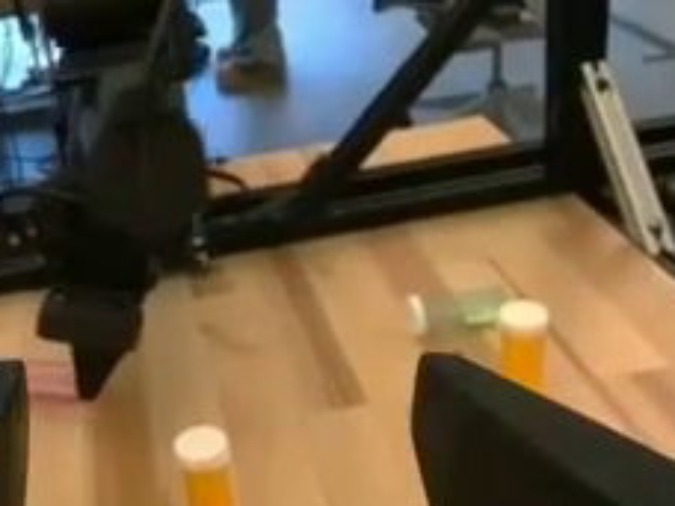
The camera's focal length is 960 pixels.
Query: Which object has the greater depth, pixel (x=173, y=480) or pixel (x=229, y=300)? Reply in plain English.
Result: pixel (x=229, y=300)
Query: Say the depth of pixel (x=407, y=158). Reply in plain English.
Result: Depth: 905 millimeters.
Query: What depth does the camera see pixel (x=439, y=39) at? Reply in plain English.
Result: The camera is 749 millimeters from pixel (x=439, y=39).
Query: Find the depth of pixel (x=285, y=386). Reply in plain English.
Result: Depth: 619 millimeters.
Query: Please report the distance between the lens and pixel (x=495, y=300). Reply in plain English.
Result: Around 684 millimeters.
